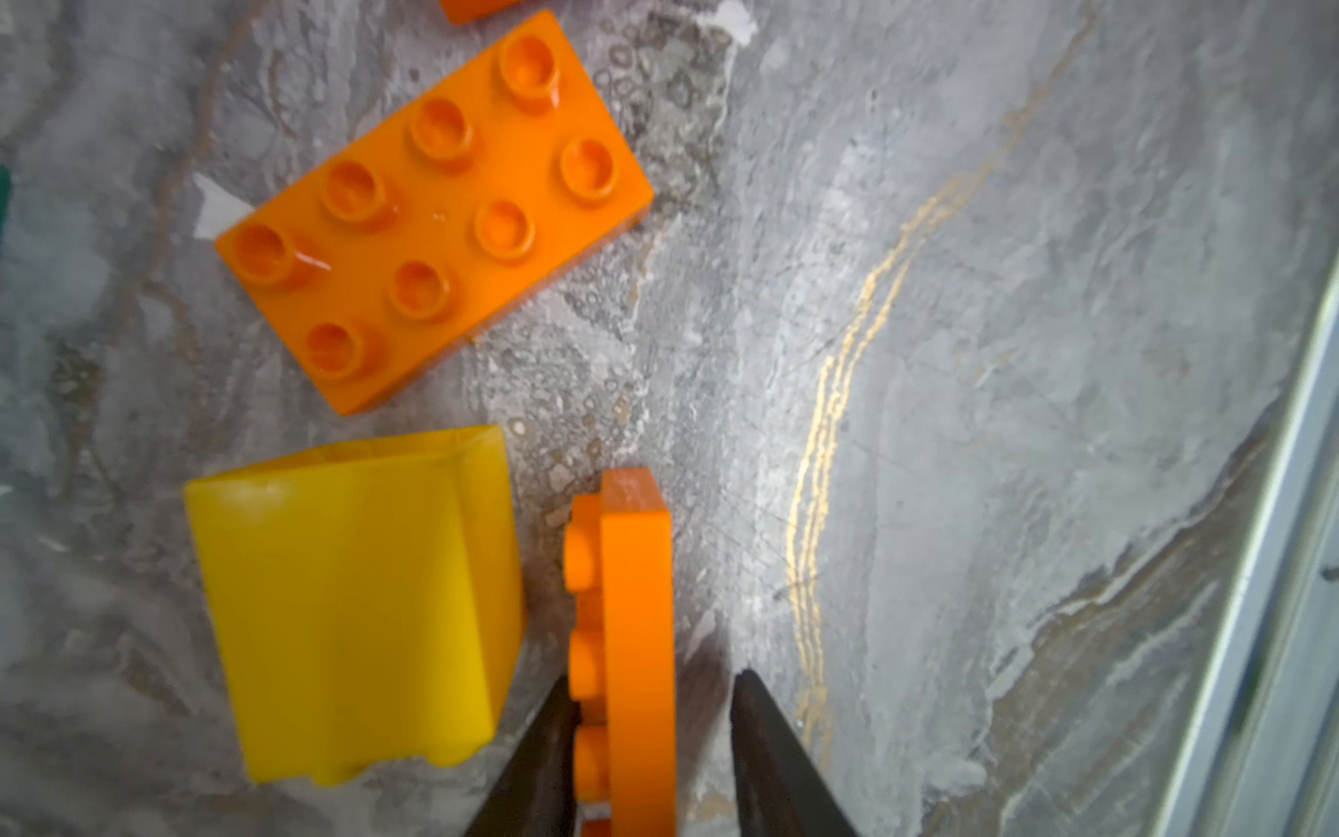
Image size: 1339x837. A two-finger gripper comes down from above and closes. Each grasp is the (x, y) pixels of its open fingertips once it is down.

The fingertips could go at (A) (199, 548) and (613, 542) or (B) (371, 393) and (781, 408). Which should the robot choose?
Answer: A

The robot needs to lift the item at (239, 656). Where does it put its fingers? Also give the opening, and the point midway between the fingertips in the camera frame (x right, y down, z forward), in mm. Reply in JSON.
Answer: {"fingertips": [[440, 380], [513, 715]], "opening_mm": 60, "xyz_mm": [-32, 21, 85]}

